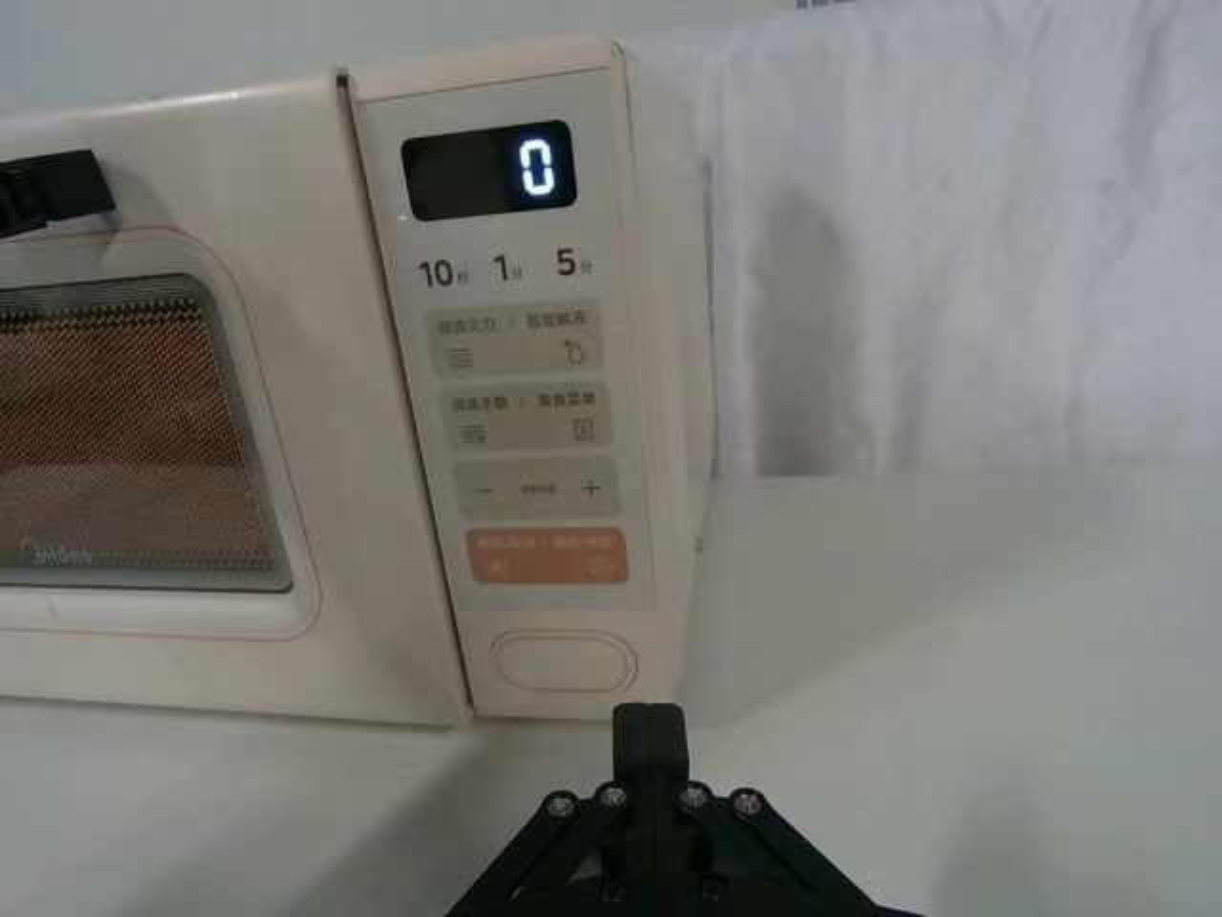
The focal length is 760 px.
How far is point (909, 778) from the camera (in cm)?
27.4
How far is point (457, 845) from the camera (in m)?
0.263
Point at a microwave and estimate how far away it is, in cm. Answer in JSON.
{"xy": [545, 402], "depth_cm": 24.8}
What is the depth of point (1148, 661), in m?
0.318
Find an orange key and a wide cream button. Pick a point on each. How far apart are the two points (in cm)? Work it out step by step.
Orange key: at (547, 558), depth ≈ 27.2 cm
Wide cream button: at (562, 663), depth ≈ 29.0 cm
Difference across the image ≈ 4.3 cm
Depth difference = 29.0 - 27.2 = 1.8 cm
Distance = √(difference across the image² + depth difference²) = √(4.3² + 1.8²) = 4.7 cm
